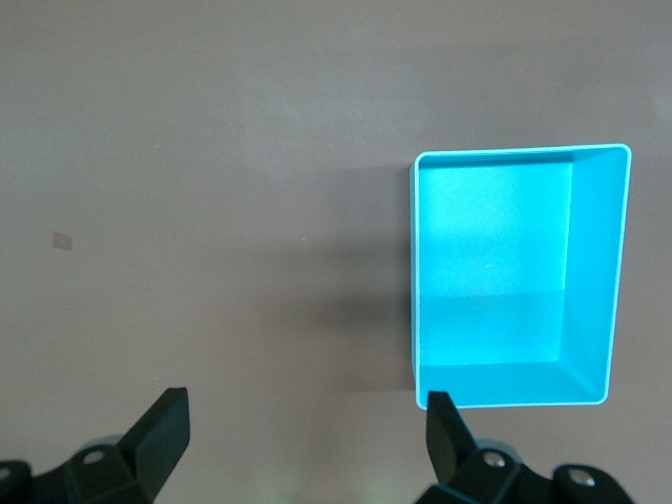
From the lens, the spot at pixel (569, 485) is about 93 mm away.
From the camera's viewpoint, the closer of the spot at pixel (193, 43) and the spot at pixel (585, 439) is the spot at pixel (193, 43).
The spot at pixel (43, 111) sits 550 mm from the camera.
